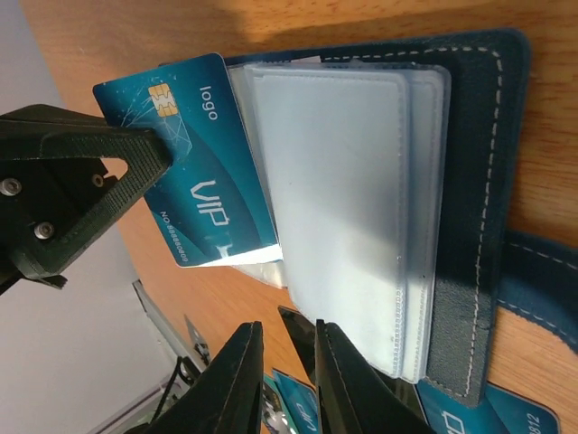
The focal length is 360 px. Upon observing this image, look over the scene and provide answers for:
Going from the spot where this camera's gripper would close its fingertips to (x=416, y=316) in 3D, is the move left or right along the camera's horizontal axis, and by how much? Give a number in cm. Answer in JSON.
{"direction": "right", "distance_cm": 3.7}

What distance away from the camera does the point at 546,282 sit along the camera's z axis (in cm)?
7.5

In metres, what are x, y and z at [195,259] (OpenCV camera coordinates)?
(-0.041, 0.020, 0.160)

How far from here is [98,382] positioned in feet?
2.34

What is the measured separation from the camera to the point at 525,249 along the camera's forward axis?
7.6 cm

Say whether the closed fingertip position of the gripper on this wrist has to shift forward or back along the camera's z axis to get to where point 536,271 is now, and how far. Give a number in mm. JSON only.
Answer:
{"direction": "back", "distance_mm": 19}

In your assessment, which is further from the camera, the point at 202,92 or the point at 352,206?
the point at 202,92

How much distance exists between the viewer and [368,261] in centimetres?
10.4

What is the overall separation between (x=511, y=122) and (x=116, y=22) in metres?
0.21

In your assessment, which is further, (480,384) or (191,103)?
(191,103)

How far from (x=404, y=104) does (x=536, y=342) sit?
66mm

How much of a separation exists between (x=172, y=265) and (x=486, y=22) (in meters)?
0.34

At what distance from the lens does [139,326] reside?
29.03 inches

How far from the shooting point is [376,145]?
8.4cm

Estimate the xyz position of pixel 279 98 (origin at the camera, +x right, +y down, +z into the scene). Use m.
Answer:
(-0.002, -0.034, 0.104)

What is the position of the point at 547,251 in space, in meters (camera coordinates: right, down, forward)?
(0.054, 0.008, 0.073)

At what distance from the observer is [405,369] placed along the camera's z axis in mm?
114

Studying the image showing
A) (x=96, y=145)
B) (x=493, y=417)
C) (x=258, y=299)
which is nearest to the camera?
(x=493, y=417)

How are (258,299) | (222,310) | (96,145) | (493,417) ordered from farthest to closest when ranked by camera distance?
1. (222,310)
2. (258,299)
3. (96,145)
4. (493,417)

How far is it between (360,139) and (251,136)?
0.05m

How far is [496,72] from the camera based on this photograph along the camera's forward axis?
0.06m

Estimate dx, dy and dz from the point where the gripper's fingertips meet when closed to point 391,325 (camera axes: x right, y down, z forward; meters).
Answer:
(0.031, 0.000, 0.012)

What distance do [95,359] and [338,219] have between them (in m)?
0.76

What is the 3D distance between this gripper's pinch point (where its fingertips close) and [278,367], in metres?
0.16

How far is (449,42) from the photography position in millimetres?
67

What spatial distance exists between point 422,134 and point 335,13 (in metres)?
0.04
